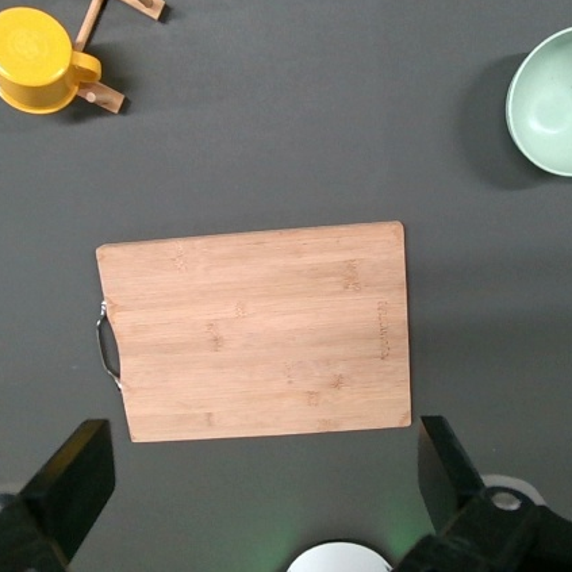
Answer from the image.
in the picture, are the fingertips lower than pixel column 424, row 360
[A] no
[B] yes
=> B
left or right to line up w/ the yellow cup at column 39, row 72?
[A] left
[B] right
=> A
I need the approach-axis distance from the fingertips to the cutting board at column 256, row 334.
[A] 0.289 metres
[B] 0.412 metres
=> B
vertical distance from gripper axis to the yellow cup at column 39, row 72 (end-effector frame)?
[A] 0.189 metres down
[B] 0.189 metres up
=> B
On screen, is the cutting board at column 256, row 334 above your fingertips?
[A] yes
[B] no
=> A
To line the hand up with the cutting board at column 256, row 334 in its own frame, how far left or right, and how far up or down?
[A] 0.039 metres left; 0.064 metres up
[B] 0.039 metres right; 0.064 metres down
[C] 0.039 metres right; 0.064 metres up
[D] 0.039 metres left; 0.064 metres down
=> D
